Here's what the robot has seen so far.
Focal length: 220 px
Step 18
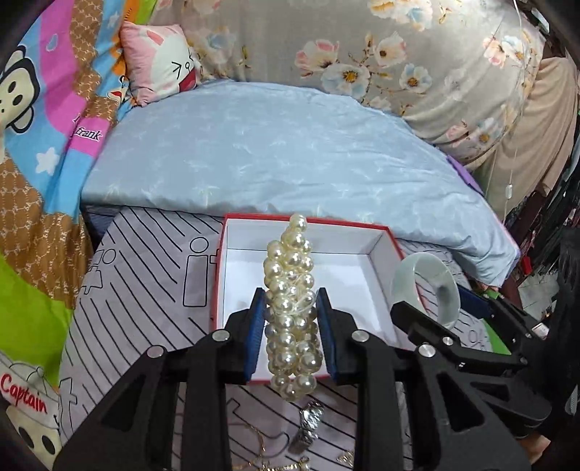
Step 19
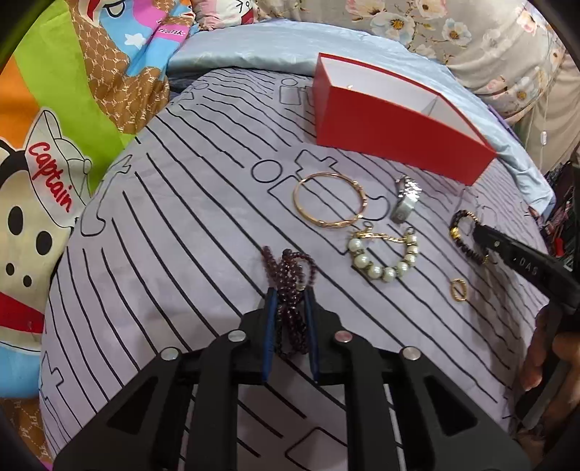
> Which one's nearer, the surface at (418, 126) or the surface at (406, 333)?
Should be the surface at (406, 333).
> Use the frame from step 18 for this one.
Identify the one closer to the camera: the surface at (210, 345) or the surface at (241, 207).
I'd say the surface at (210, 345).
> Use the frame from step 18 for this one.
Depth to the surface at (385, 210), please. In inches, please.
Approximately 15.0 inches.
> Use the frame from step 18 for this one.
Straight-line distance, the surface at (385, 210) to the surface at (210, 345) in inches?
My estimate is 15.0 inches.
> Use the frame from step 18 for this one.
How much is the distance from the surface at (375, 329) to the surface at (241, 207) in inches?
The distance is about 9.9 inches.
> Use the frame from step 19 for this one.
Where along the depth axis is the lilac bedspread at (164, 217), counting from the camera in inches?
5.6 inches.
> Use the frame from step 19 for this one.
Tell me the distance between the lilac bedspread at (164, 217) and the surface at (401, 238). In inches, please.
I get 7.1 inches.
